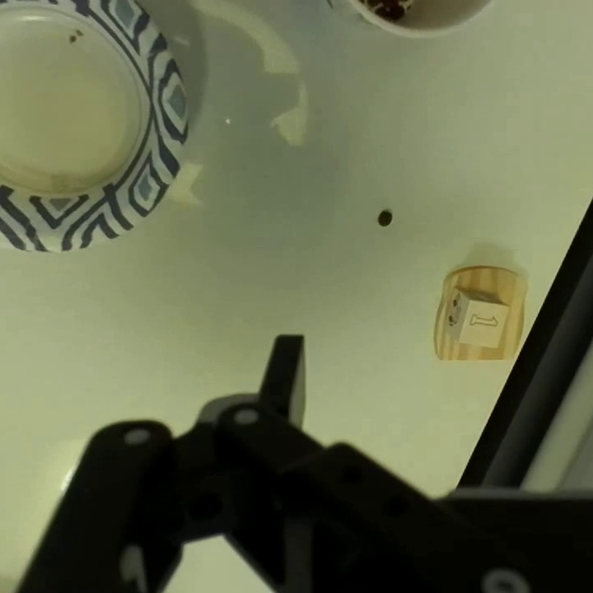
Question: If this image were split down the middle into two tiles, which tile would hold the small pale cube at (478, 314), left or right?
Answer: right

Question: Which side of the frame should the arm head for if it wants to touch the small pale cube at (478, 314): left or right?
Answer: right

